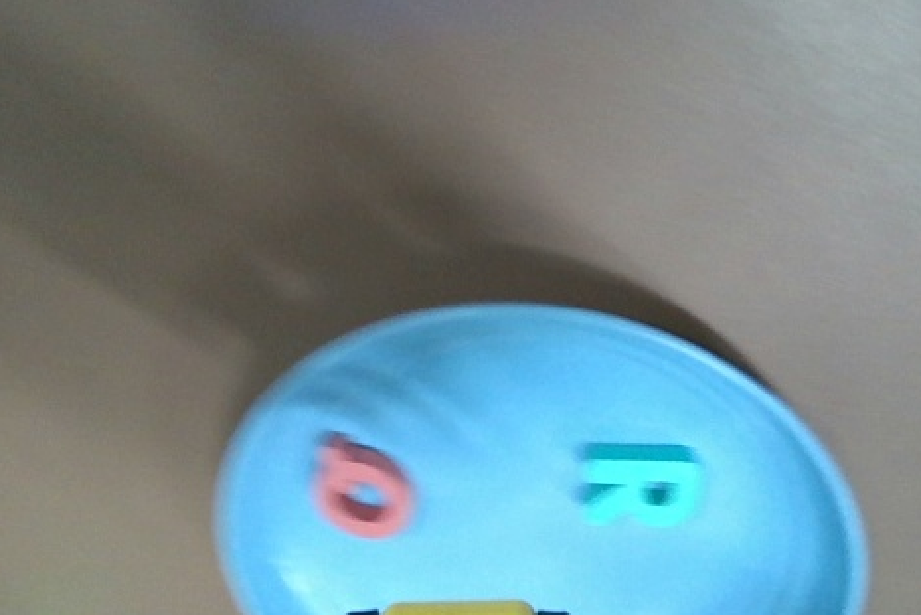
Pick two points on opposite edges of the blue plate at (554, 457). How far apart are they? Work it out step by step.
Physical size ≈ 18.3 cm
Opposite edges: (225, 462), (864, 559)
Size in the image = √((864 − 225)² + (559 − 462)²) = 646 px
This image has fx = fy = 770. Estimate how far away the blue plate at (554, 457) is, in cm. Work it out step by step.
Depth = focal length × physical size ÷ size in the image = 770 × 18.3 ÷ 646 = 21.8 cm
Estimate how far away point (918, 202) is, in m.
0.186
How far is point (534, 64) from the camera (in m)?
0.182
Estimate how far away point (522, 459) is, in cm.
23.6
